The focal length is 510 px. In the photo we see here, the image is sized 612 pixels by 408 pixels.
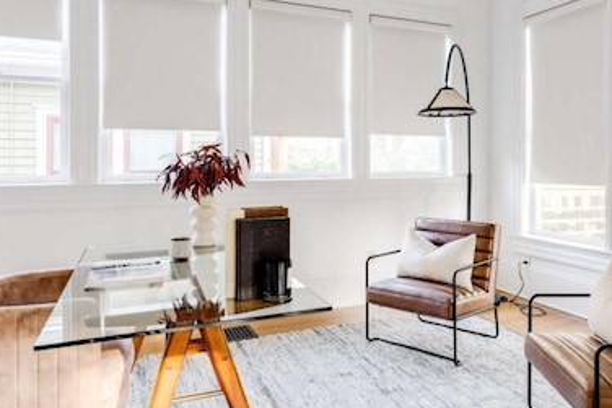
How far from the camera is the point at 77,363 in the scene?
1.66 meters

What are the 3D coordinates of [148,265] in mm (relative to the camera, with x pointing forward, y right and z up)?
(2360, -675, -269)

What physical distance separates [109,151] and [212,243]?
1.69 meters

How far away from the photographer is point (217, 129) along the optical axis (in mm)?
4002

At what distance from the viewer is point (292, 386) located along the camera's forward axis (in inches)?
112

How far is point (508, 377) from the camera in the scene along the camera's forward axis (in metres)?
2.83

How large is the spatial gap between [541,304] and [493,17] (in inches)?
107

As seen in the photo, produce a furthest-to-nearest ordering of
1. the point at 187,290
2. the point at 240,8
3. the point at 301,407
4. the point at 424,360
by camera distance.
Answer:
the point at 240,8 → the point at 424,360 → the point at 301,407 → the point at 187,290

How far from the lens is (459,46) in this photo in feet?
15.3

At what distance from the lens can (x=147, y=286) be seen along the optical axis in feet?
6.48

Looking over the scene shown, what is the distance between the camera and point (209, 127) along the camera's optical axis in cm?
397

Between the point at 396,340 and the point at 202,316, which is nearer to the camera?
the point at 202,316

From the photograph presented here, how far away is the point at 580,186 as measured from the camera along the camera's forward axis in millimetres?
3870

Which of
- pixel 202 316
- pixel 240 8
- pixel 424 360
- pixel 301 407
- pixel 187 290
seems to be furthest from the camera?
pixel 240 8

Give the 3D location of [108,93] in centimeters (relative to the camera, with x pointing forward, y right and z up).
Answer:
(372, -135, 77)

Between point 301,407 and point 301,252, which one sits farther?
point 301,252

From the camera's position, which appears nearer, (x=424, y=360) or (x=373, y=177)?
(x=424, y=360)

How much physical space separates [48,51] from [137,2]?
2.22 feet

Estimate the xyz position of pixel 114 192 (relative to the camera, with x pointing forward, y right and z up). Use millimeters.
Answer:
(3765, -1310, 84)

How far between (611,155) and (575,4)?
49.1 inches

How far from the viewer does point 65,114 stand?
3.67 m

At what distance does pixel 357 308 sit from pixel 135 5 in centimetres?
286

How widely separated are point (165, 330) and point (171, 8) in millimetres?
2996
